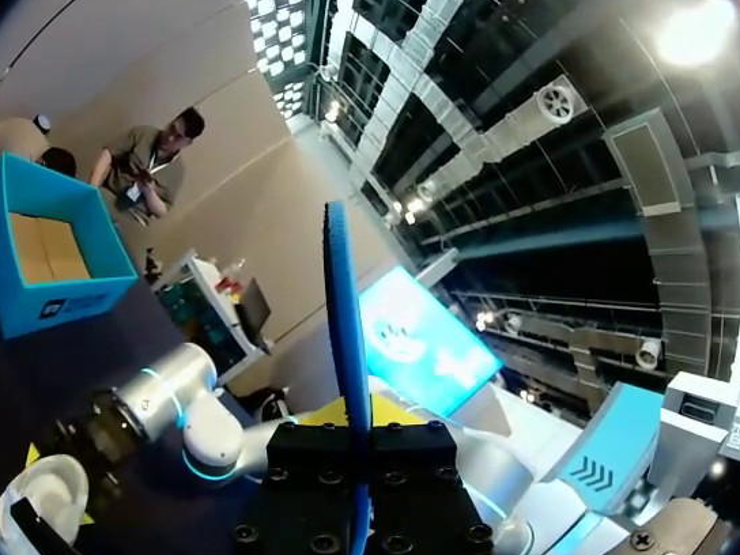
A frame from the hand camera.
closest between point x=523, y=226 and point x=355, y=226: point x=355, y=226
range to point x=188, y=253: 1.50 metres
more distant of point x=218, y=246 / point x=236, y=461: point x=218, y=246
point x=569, y=298 camera distance: 4.84 metres
point x=576, y=181 camera depth: 3.45 metres
point x=236, y=461 → point x=576, y=181 length: 4.95 metres
